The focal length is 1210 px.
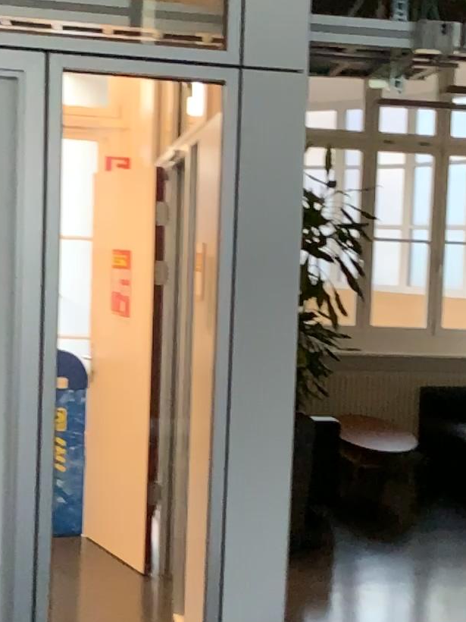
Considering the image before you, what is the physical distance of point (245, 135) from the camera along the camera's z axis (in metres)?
3.11

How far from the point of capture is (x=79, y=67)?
309cm

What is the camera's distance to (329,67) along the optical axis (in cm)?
438

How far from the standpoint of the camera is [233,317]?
10.3 ft

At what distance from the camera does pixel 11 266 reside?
307 centimetres

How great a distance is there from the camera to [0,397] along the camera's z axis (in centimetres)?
309

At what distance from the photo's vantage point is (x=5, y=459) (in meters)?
3.09

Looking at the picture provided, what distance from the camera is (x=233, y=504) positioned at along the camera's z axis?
3.15m
